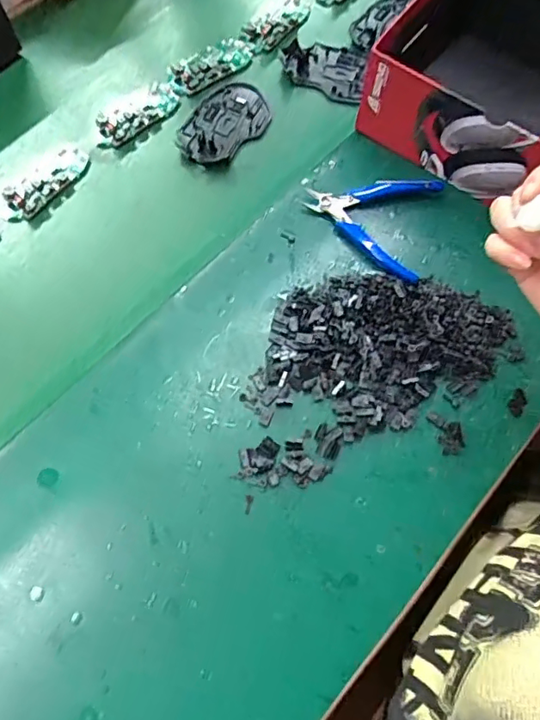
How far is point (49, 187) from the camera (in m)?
0.516
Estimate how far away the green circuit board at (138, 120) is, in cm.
55.7
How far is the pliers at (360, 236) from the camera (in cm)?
49.6
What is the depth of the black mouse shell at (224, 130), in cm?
55.3
